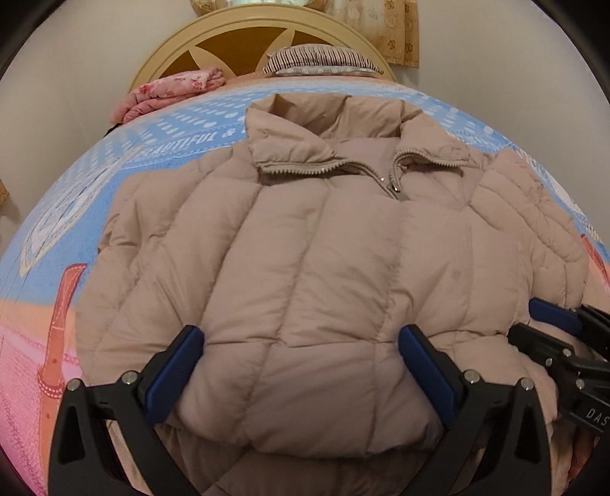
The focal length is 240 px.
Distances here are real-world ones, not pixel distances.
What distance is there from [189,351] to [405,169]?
240mm

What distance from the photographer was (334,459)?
74 mm

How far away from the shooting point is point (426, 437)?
2.57 inches

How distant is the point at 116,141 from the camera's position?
1.649 feet

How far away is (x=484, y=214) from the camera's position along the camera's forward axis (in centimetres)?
14.6

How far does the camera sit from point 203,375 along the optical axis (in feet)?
0.287

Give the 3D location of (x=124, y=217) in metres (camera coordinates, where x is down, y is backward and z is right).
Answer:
(-0.033, -0.142, -0.134)

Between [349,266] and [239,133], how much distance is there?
0.324 metres

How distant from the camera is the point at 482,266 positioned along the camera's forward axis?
0.114m

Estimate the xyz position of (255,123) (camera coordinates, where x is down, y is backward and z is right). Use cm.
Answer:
(-14.9, -22.0, -4.6)

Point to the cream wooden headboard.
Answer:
(236,42)

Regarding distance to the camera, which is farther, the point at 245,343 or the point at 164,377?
the point at 245,343

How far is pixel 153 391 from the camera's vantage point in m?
0.060

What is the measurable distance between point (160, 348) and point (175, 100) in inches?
42.80

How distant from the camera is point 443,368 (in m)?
0.068

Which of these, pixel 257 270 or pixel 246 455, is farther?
pixel 257 270

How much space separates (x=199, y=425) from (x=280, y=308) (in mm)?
67

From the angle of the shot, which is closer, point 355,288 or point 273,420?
point 273,420
